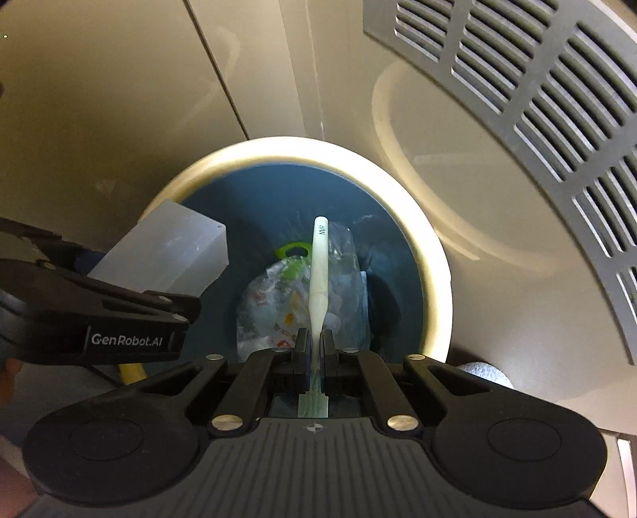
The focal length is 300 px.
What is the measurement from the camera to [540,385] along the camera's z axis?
191 mm

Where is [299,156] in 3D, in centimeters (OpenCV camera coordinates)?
(-1.6, -9.3, 24.2)

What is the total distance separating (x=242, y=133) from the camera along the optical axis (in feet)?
0.96

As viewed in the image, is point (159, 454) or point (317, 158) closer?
point (159, 454)

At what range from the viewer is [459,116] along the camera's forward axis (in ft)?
0.44

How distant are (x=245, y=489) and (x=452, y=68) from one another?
0.17 meters

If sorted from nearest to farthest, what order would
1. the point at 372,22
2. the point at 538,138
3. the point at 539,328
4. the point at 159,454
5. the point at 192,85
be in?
1. the point at 159,454
2. the point at 538,138
3. the point at 372,22
4. the point at 539,328
5. the point at 192,85

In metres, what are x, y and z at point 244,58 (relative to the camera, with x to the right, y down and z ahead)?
(-0.065, -0.184, 0.212)

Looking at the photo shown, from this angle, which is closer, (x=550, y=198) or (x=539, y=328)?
(x=550, y=198)

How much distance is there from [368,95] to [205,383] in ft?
0.70

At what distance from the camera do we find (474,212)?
17.5 cm

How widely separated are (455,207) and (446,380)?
0.492 feet

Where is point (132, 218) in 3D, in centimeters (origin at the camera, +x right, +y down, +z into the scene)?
(-20.9, -5.3, 28.7)

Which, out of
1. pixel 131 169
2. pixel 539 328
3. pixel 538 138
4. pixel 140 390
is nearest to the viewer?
pixel 140 390

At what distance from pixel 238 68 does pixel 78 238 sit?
24.3cm

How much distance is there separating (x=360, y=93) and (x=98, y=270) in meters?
0.23

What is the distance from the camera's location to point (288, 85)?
271mm

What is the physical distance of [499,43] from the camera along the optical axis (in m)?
0.08

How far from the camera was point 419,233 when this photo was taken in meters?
0.21

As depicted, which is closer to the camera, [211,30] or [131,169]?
[211,30]

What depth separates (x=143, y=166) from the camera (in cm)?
24.3

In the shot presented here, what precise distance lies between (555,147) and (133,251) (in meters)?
0.24

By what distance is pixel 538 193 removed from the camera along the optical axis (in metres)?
0.11
